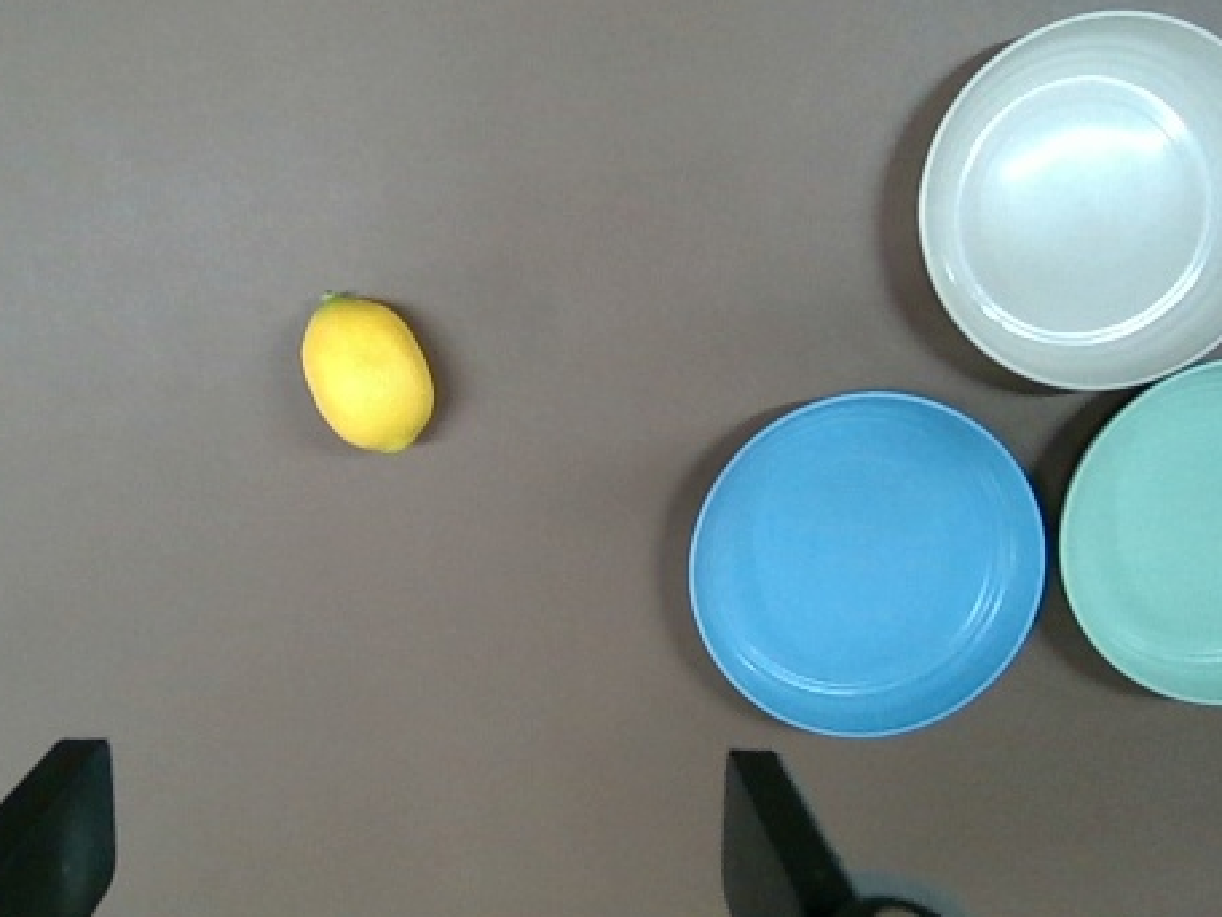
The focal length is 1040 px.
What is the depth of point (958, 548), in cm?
58.8
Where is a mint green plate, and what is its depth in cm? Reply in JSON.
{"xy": [1201, 502], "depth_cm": 57.9}
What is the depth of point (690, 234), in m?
0.579
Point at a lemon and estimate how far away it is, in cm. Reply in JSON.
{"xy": [365, 371], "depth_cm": 53.7}
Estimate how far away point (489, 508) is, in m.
0.603
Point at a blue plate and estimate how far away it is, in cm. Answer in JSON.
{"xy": [866, 542], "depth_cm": 59.1}
